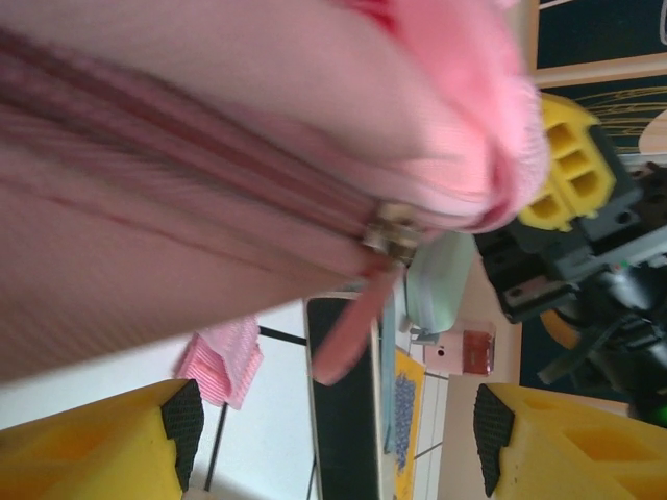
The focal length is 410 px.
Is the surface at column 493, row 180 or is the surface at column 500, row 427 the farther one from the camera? surface at column 493, row 180
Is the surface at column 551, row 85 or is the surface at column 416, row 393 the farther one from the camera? surface at column 551, row 85
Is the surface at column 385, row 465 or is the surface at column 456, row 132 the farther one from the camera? surface at column 385, row 465
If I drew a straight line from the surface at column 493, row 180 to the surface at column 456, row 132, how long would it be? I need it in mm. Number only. 21
